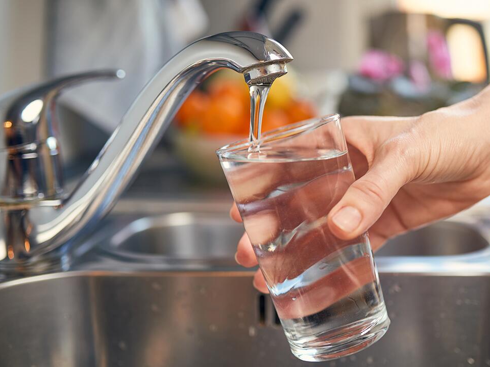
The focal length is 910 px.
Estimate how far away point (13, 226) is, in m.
0.622
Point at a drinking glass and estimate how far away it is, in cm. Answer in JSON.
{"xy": [304, 239], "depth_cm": 51.1}
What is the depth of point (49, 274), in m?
0.629
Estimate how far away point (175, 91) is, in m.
0.583
